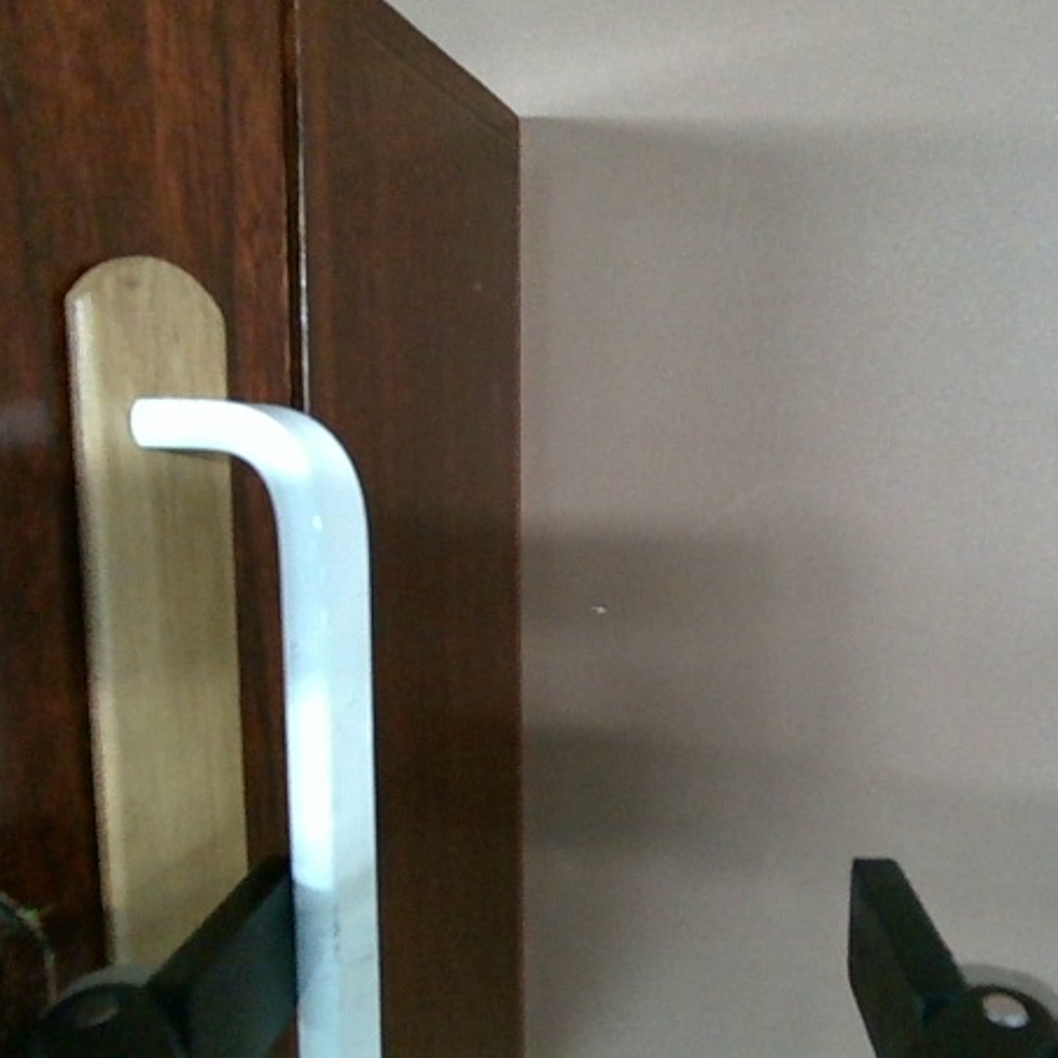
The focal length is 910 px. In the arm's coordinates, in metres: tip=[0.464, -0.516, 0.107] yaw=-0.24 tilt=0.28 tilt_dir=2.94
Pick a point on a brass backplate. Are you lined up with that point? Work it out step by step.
Brass backplate: at (155, 645)
Going straight down, the gripper lands at: (715, 728)
Error right in the image: about -0.058 m
Error up in the image: about 0.053 m
Image right, in the arm's axes = (cos(yaw), sin(yaw)) = (cos(-0.24), sin(-0.24)) = (0.971, -0.238)
Image up, in the arm's axes = (-sin(yaw), cos(yaw)) = (0.238, 0.971)
Move = error right * image right + error up * image up = -0.058 * (0.971, -0.238) + 0.053 * (0.238, 0.971) = (-0.044, 0.065) m
New position = tip + move = (0.464, -0.516) + (-0.044, 0.065) = (0.420, -0.451) m
Distance to move = sqrt((-0.044)^2 + 0.065^2) = 0.078 m
Lined up (within 0.02 m)? 0.078 >= 0.02, so no
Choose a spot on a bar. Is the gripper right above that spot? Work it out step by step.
Bar: at (325, 743)
Going straight down, the gripper lands at: (715, 728)
Error right in the image: about -0.028 m
Error up in the image: about 0.038 m
Image right, in the arm's axes = (cos(yaw), sin(yaw)) = (cos(-0.24), sin(-0.24)) = (0.971, -0.238)
Image up, in the arm's axes = (-sin(yaw), cos(yaw)) = (0.238, 0.971)
Move = error right * image right + error up * image up = -0.028 * (0.971, -0.238) + 0.038 * (0.238, 0.971) = (-0.018, 0.044) m
New position = tip + move = (0.464, -0.516) + (-0.018, 0.044) = (0.446, -0.472) m
Distance to move = sqrt((-0.018)^2 + 0.044^2) = 0.048 m
Lined up (within 0.02 m)? 0.048 >= 0.02, so no
